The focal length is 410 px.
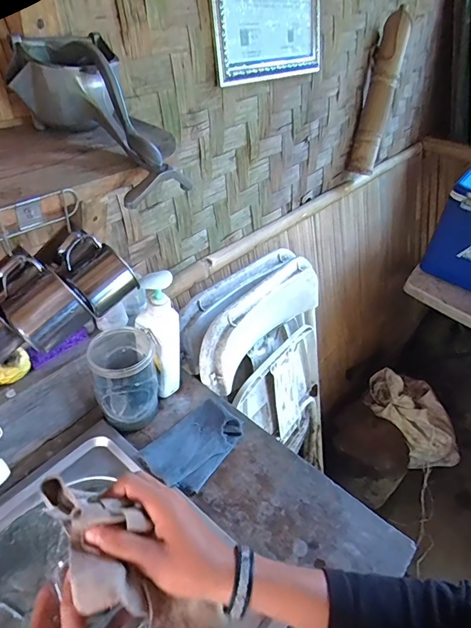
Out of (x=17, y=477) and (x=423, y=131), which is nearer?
(x=17, y=477)

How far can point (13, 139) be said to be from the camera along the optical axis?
52.2 centimetres

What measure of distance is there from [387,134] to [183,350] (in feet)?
3.912

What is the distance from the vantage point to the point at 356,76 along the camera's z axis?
1177 millimetres

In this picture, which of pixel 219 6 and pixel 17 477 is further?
pixel 219 6

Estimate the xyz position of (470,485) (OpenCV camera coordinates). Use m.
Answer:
(0.861, 0.628, 1.517)

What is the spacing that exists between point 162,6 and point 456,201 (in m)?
1.146

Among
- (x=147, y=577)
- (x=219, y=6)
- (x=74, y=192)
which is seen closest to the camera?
(x=147, y=577)

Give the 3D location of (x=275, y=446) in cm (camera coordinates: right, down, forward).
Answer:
(6.5, 21.6, 67.8)

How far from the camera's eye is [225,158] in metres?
0.883

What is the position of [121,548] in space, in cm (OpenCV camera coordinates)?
(-9.4, 19.5, 34.5)

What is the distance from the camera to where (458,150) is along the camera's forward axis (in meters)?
1.596

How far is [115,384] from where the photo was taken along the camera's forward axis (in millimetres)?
633

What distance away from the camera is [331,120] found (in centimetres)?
113.2

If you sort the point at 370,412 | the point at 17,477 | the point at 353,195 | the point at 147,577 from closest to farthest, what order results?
the point at 147,577 → the point at 17,477 → the point at 353,195 → the point at 370,412

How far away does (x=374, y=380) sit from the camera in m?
1.573

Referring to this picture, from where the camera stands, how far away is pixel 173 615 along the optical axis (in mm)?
373

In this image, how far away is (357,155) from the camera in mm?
1262

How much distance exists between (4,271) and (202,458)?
40.0 centimetres

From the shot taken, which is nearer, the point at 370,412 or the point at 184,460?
the point at 184,460

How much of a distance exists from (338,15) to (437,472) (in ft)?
4.992

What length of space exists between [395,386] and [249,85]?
1.118m

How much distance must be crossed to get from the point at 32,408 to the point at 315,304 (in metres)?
0.694
